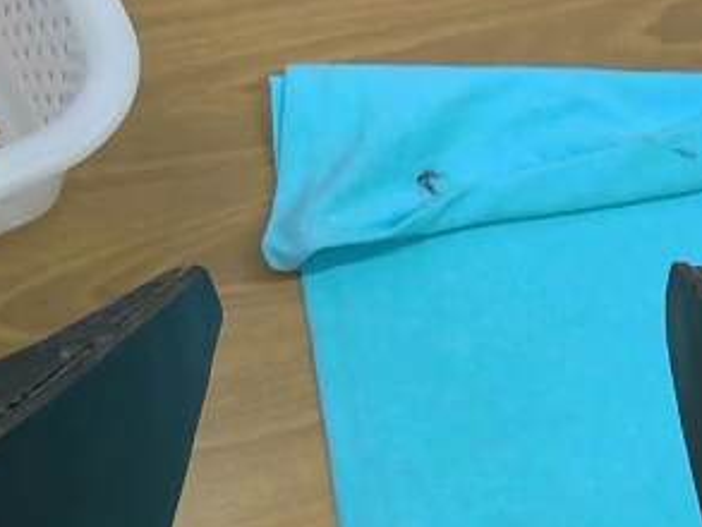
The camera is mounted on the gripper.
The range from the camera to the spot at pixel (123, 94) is 274mm.
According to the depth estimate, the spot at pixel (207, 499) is 337mm from the camera.
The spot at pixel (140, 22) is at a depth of 403mm.
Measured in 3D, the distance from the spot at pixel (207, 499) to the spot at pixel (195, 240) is 96mm.
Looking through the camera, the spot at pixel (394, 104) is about 385mm away.
